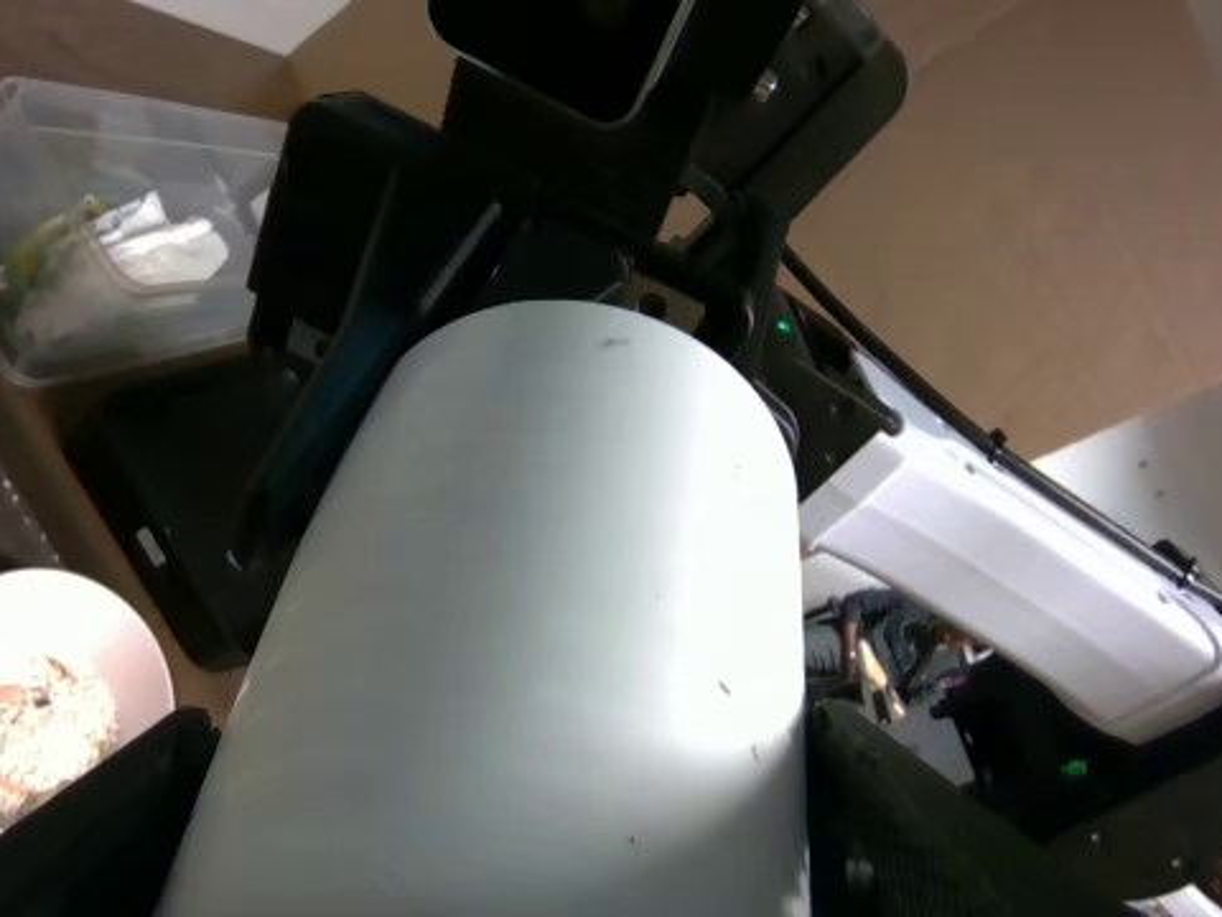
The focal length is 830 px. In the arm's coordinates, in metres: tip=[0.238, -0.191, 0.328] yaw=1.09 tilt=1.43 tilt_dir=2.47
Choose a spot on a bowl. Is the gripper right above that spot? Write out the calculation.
Bowl: pixel (36, 612)
Spot straight below the gripper: (484, 752)
Gap right in the picture ≈ 0.046 m (measured parallel to the ground, though from here the point appears left of the landing spot)
Gap up in the picture ≈ 0.195 m
Picture right, in the arm's axes = (cos(yaw), sin(yaw)) = (cos(1.09), sin(1.09)) = (0.462, 0.887)
Picture up, in the arm's axes = (-sin(yaw), cos(yaw)) = (-0.887, 0.462)
Move = gap right × picture right + gap up × picture up = 0.046 × (0.462, 0.887) + 0.195 × (-0.887, 0.462) = (-0.152, 0.131) m
Target = tip + move = (0.238, -0.191) + (-0.152, 0.131) = (0.086, -0.060) m
Length of the move = √((-0.152)² + 0.131²) = 0.201 m
Lined up (within 0.02 m)? 0.201 ≥ 0.02, so no
